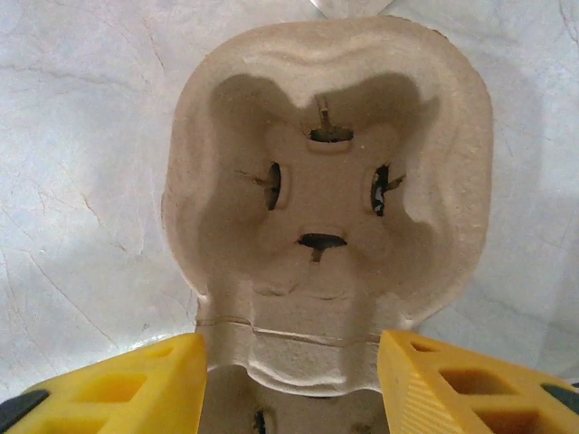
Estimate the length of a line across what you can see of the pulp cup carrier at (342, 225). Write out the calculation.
Real size ~ 10.9 cm
Endpoints: (163, 225), (487, 225)
Size in the image = 487 - 163 = 324 px
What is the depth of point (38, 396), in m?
0.062
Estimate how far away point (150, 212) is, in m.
0.221
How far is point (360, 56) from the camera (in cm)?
12.1
